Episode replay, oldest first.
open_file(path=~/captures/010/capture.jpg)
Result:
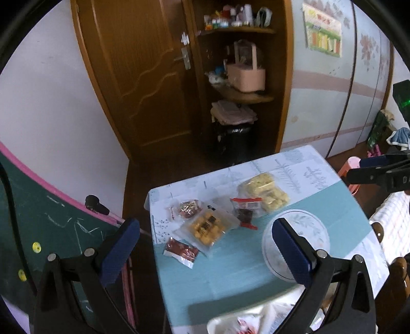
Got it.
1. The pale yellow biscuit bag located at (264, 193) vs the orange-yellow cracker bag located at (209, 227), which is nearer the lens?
orange-yellow cracker bag
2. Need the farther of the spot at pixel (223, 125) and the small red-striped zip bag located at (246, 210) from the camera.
spot at pixel (223, 125)
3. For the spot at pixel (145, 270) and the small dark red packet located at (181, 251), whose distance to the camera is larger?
spot at pixel (145, 270)
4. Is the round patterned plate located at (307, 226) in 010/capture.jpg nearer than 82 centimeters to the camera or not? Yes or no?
yes
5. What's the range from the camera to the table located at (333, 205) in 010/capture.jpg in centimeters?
36.9
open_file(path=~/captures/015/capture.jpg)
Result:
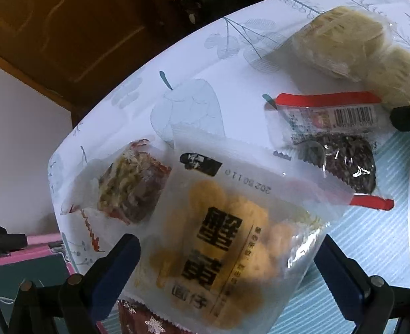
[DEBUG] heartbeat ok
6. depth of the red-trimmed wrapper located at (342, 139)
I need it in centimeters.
10.6
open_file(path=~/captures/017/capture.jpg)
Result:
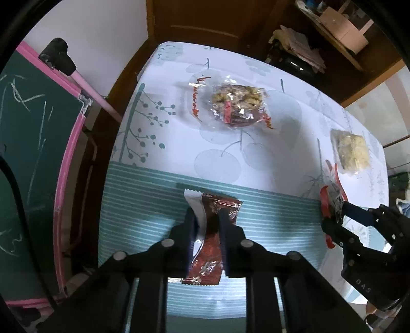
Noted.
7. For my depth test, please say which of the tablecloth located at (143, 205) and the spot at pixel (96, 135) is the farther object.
spot at pixel (96, 135)
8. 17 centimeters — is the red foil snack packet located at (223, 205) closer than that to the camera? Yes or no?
yes
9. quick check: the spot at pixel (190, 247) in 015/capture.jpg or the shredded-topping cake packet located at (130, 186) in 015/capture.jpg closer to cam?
spot at pixel (190, 247) in 015/capture.jpg
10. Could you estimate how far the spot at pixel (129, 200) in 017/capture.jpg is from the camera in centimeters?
12.6
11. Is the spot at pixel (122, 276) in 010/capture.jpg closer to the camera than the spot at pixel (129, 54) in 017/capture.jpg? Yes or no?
yes
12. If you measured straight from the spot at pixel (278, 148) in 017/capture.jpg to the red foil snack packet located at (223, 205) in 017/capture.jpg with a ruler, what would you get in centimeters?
9.2
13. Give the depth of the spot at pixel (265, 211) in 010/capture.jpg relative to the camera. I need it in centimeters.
40.6
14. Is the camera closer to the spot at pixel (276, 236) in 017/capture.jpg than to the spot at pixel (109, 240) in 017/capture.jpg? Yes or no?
no
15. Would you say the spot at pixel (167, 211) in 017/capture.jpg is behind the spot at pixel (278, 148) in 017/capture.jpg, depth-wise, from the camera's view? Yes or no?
no
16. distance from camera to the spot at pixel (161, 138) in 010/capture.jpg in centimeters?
151.4
